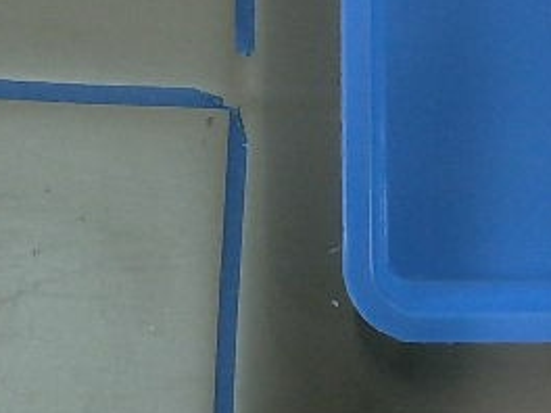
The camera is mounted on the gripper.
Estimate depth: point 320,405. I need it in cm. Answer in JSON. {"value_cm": 50.9}
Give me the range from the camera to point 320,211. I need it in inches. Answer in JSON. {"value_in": 19.6}
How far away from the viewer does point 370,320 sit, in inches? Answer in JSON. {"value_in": 18.6}
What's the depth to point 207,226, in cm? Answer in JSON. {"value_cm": 49.8}
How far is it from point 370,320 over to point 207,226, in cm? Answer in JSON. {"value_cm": 9.5}
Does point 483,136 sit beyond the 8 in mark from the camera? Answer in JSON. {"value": true}
